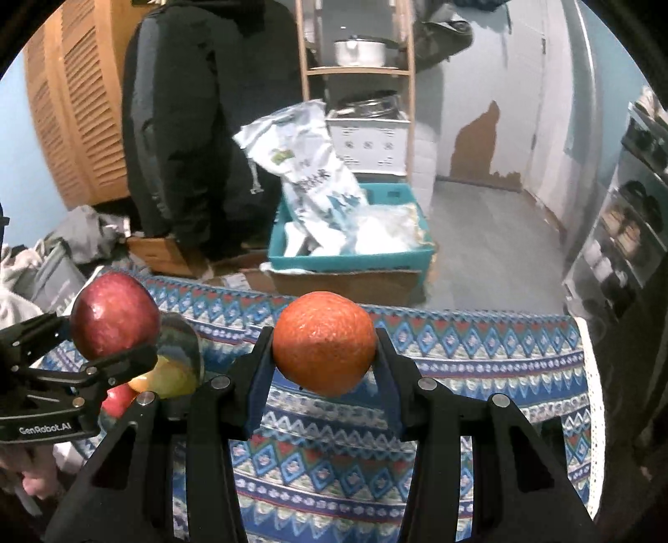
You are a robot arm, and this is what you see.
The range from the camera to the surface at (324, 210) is 54.1 cm.
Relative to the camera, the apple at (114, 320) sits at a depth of 11.2 cm.
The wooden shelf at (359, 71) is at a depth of 52.2 cm.
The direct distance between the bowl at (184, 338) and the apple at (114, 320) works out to 30.1 cm.
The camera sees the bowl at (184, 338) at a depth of 37.9 cm.
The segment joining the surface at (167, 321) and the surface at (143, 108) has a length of 50.6 cm.
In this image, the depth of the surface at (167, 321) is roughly 41.1 cm.
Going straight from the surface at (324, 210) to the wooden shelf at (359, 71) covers 40.4 cm.
